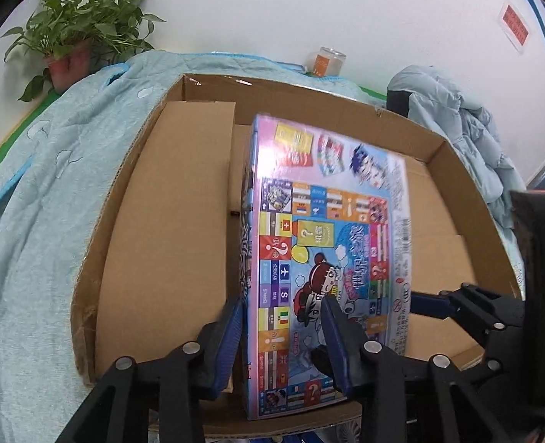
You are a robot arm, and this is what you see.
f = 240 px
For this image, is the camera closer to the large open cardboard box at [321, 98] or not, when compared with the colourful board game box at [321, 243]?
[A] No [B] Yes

A

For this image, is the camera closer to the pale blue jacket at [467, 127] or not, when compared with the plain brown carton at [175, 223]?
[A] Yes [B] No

B

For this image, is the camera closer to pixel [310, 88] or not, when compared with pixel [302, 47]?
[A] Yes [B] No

A

